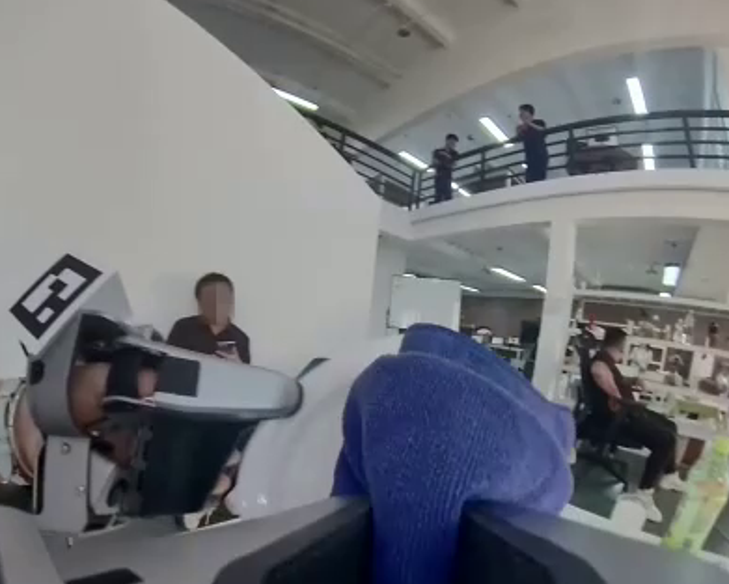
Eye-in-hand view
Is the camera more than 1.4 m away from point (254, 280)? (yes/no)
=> yes
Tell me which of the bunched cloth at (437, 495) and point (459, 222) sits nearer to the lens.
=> the bunched cloth at (437, 495)
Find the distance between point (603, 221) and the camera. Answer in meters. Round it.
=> 2.37 m
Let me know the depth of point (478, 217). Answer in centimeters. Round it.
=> 357 cm
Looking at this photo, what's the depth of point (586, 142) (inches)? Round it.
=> 112 in
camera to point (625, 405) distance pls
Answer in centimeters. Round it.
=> 124 cm
